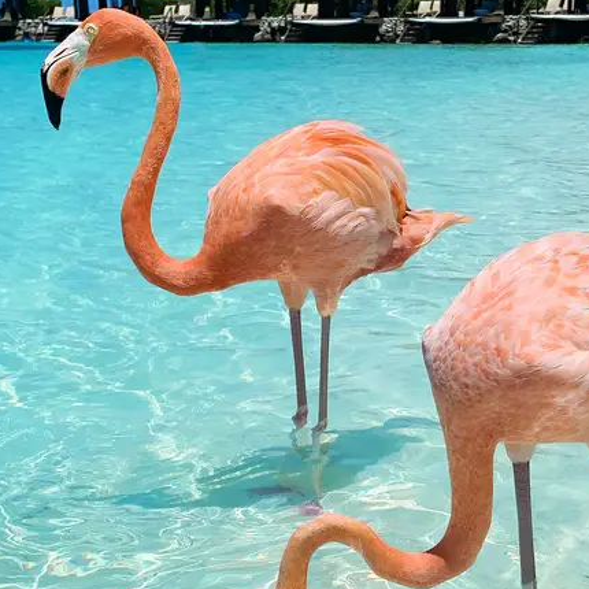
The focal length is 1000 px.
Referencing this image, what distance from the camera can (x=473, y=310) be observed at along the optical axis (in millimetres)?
2674

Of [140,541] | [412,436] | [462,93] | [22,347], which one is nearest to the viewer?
[140,541]

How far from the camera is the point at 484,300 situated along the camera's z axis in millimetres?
2706

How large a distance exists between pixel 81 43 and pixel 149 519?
5.86 ft

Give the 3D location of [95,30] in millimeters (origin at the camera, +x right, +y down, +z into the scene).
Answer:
(-706, -934, 3601)

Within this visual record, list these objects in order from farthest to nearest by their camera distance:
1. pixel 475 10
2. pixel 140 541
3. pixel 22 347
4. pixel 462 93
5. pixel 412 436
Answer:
pixel 475 10 → pixel 462 93 → pixel 22 347 → pixel 412 436 → pixel 140 541

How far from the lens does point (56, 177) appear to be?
36.7ft

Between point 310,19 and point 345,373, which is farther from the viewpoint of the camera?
point 310,19

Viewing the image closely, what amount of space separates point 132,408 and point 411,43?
3604 cm

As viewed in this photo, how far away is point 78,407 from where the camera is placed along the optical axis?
16.2 feet

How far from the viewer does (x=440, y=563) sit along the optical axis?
2419 mm

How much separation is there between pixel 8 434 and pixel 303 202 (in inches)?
75.1

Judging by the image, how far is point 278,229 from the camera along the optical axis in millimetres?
3731

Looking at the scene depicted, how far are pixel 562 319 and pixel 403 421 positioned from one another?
217 centimetres

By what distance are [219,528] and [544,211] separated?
539cm

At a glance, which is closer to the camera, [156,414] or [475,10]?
[156,414]

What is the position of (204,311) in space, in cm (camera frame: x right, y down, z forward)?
(-57, 11, 642)

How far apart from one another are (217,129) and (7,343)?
29.9 ft

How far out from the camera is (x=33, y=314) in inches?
251

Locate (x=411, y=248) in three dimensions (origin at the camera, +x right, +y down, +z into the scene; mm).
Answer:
(489, -191, 4177)

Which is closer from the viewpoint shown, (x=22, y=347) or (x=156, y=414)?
(x=156, y=414)

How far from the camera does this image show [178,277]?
3.67m

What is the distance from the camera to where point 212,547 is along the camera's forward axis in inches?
144
